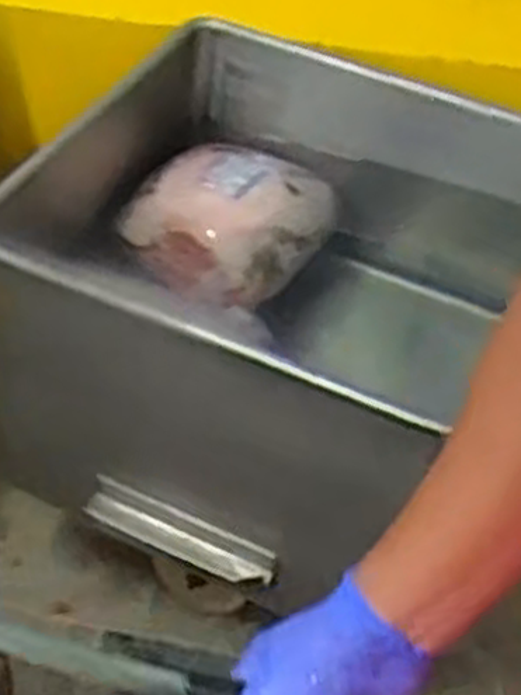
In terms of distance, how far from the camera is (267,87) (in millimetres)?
1568

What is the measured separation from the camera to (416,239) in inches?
63.60

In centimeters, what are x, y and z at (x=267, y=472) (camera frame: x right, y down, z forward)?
(0.8, 15.2, 129.1)

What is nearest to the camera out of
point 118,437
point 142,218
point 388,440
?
point 388,440

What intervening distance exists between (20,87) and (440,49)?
621 millimetres

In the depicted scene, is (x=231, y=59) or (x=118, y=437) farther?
(x=231, y=59)

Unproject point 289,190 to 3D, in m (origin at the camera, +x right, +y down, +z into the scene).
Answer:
(0.043, -0.231, 1.560)

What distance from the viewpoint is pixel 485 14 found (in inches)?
59.60

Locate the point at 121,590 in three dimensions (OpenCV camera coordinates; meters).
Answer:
(-0.217, 0.379, 1.645)

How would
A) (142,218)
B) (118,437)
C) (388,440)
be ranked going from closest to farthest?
(388,440), (118,437), (142,218)

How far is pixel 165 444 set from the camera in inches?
50.99

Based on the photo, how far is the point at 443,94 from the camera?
1541 mm

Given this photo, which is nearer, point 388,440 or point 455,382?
point 388,440

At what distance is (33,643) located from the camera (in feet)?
2.109

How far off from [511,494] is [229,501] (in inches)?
31.68

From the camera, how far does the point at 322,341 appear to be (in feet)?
5.014

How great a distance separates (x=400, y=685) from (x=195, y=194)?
1.035 metres

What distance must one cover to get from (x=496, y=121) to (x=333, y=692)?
1119 millimetres

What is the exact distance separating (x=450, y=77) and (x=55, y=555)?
3.271 ft

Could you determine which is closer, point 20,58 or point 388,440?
point 388,440

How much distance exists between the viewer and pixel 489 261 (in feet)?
5.228

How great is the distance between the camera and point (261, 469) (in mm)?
1288

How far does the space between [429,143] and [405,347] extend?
303 mm
